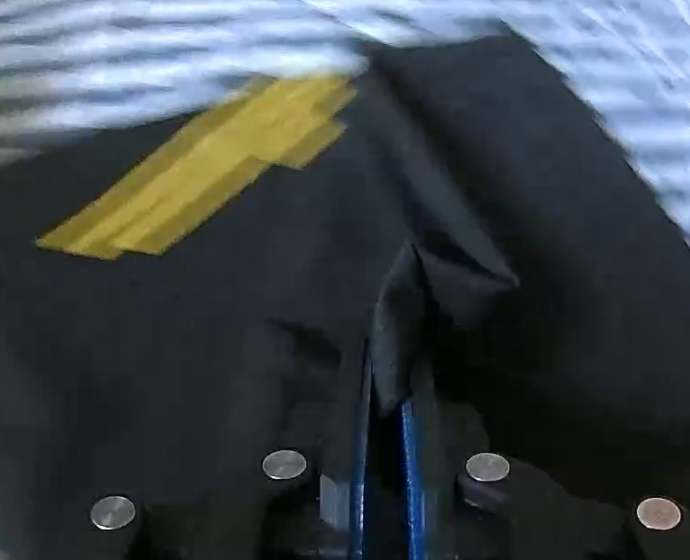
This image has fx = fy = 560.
Prompt: Pick the farther one: the surface at (x=214, y=523) or the surface at (x=43, y=255). Use a full sentence.
Response: Given the surface at (x=214, y=523) and the surface at (x=43, y=255), the farther one from the lens is the surface at (x=43, y=255).

Prompt: Say which is nearer to the lens: the surface at (x=449, y=535) or the surface at (x=527, y=304). Use a full sentence.
Response: Measured from the camera, the closer of the surface at (x=449, y=535) and the surface at (x=527, y=304) is the surface at (x=449, y=535).

Prompt: Camera distance of the surface at (x=162, y=437) (inches)? Use a full sentence.
Response: From the viewpoint of this photo, the surface at (x=162, y=437) is 6.0 inches away.

Prompt: Which one is closer to the lens, the surface at (x=95, y=453) or the surface at (x=233, y=501), in this image? Use a full sentence.
Response: Of the surface at (x=95, y=453) and the surface at (x=233, y=501), the shallower in depth is the surface at (x=233, y=501).

